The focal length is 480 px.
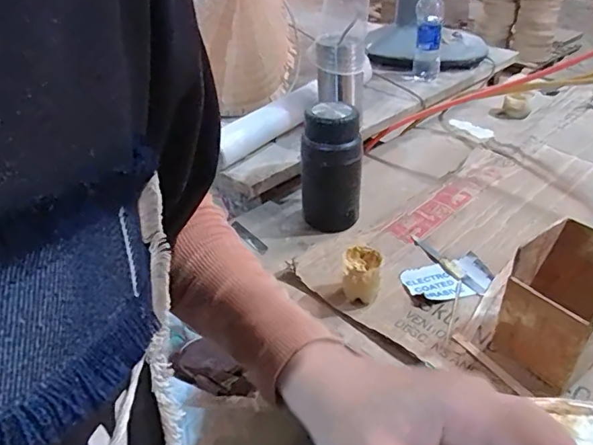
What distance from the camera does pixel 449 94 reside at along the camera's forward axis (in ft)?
3.758

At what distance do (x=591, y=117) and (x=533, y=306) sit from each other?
0.818 metres

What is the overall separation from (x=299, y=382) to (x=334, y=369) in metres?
0.019

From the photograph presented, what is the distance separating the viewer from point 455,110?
47.80 inches

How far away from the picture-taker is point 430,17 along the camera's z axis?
1.166 meters

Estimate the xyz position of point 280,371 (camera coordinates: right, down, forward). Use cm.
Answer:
(-0.7, 7.9, 25.8)

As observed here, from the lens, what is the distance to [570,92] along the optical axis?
1.248 meters

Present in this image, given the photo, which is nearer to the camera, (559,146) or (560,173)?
(560,173)

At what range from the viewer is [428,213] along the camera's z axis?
82.5 centimetres

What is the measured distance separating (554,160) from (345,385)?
940 millimetres

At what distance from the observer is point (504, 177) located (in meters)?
0.906

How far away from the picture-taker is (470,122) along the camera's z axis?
45.76 inches

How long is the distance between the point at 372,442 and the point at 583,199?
0.828 metres

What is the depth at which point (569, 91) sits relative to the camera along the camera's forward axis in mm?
1262

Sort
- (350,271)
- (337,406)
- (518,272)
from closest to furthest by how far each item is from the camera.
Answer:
(337,406)
(518,272)
(350,271)

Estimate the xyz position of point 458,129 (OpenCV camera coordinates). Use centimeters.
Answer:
(40.2, -23.0, 115.0)

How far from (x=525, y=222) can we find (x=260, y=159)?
1.533ft

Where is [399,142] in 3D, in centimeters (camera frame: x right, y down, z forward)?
(24.7, -19.0, 112.4)

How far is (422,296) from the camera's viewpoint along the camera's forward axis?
0.653m

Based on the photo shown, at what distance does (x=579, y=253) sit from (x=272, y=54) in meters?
0.787

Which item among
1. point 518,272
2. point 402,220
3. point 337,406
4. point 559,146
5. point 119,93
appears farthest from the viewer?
point 559,146

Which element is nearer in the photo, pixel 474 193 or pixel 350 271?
pixel 350 271

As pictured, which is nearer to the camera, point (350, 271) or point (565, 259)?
point (565, 259)
